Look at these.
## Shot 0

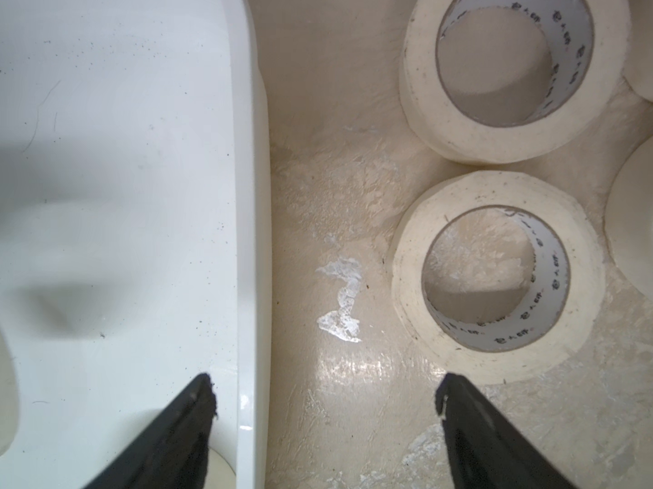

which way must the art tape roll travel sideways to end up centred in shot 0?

left

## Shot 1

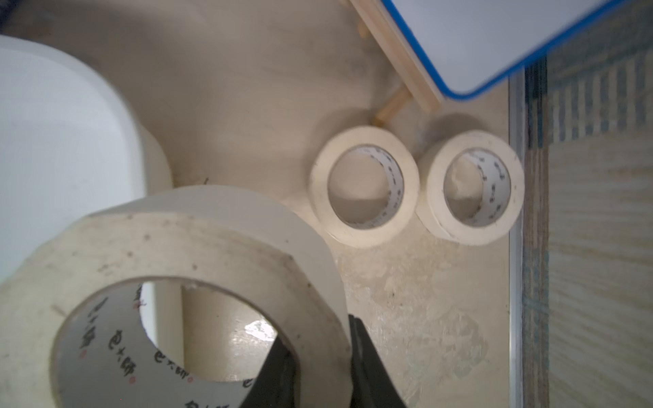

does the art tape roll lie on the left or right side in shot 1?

right

